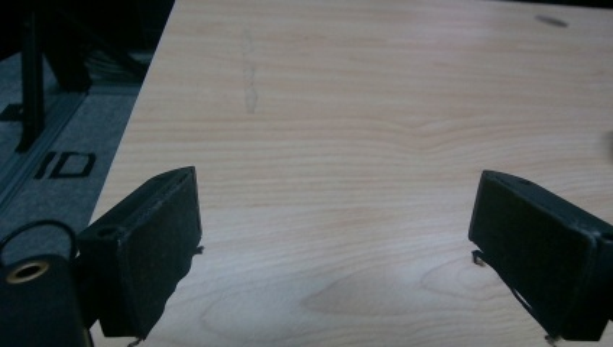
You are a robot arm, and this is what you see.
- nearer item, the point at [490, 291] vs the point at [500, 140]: point at [490, 291]
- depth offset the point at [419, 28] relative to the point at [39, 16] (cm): -51.5
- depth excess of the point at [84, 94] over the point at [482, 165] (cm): 87.8
